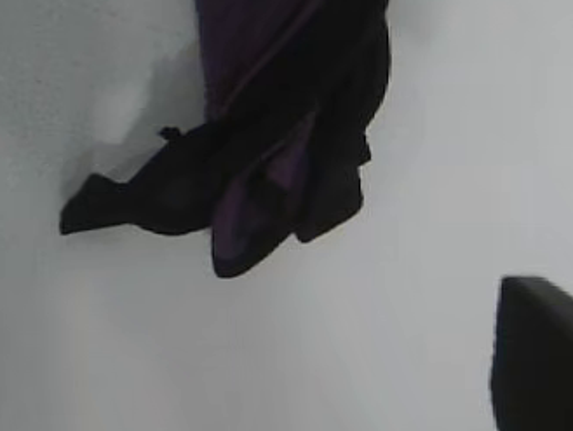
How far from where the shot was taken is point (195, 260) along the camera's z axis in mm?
287

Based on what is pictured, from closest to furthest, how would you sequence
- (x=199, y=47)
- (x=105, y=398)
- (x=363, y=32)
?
(x=363, y=32) → (x=199, y=47) → (x=105, y=398)

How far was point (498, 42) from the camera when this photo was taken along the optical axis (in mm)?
248

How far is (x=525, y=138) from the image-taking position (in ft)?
0.835

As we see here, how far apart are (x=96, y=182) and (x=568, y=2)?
0.471 feet

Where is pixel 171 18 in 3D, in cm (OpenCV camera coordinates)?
(-3.5, -6.0, 26.7)

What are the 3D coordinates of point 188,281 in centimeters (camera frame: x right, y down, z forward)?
(-3.1, 2.1, 28.9)

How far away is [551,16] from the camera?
0.800 feet

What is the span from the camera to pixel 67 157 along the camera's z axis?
11.28 inches

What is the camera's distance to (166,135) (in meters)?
0.248

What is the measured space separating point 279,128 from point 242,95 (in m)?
0.014

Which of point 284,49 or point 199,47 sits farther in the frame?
point 199,47

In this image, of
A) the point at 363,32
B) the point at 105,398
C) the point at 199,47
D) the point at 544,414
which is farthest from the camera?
the point at 105,398

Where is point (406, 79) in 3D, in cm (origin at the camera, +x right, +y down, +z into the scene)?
(3.4, -3.9, 25.6)

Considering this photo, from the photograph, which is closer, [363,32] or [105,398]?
[363,32]

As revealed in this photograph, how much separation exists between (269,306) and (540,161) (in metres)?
0.093

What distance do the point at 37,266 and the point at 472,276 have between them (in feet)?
0.463

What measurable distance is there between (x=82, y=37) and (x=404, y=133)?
10.4 cm

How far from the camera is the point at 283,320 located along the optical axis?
0.938 ft

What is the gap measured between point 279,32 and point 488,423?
134 mm

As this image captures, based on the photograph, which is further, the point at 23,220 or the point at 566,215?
the point at 23,220

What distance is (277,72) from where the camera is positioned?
0.766ft

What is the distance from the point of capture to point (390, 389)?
285mm
